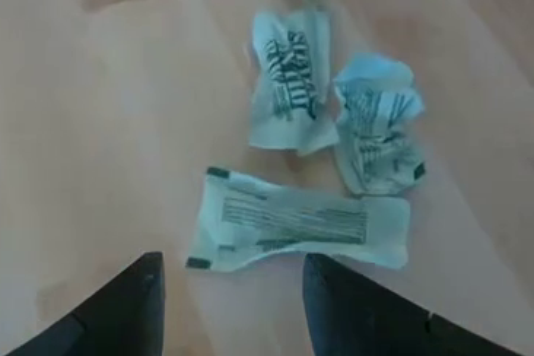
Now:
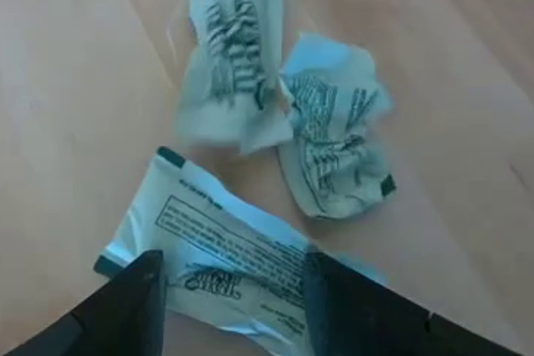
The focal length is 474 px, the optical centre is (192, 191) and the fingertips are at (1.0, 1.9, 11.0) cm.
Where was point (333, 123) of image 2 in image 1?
[377, 121]
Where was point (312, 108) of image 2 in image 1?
[361, 109]
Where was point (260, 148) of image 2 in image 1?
[313, 151]
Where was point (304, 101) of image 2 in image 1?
[354, 103]
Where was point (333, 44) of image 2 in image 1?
[377, 58]
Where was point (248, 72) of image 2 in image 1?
[302, 91]
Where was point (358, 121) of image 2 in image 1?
[397, 120]
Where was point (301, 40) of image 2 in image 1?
[351, 54]
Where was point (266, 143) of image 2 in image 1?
[318, 147]
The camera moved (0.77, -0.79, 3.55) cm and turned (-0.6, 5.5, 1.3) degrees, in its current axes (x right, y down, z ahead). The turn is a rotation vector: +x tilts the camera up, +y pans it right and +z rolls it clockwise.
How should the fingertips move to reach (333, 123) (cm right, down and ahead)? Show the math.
In image 1: (377, 121)
Lens distortion: small
Corrected for the turn = (377, 121) rotated by (0.6, -5.5, -1.3) degrees = (325, 115)
Parallax in x = 325 - 333 = -8 px, too small to triangulate
Depth ≈ 11.8 cm
Right of the camera = (x - centre x) × depth / focal length = (333 - 192) × 11.8 / 474 = 3.5 cm
Down from the camera = (y - centre y) × depth / focal length = (123 - 191) × 11.8 / 474 = -1.7 cm
Offset = (right, down, depth) - fingertips = (3.5, -1.7, 11.8) - (1.0, 1.9, 11.0) = (2.5, -3.6, 0.8) cm
Would closing now pinch that exact spot? no
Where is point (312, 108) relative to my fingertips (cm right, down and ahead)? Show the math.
In image 1: (361, 109)
Lens distortion: small
Corrected for the turn = (361, 109) rotated by (0.6, -5.5, -1.3) degrees = (310, 103)
Parallax in y = 103 - 108 = -5 px, too small to triangulate
Depth ≈ 11.8 cm
Right of the camera = (x - centre x) × depth / focal length = (312 - 192) × 11.8 / 474 = 3.0 cm
Down from the camera = (y - centre y) × depth / focal length = (108 - 191) × 11.8 / 474 = -2.1 cm
Offset = (right, down, depth) - fingertips = (3.0, -2.1, 11.8) - (1.0, 1.9, 11.0) = (2.0, -4.0, 0.8) cm
Would closing now pinch that exact spot? no
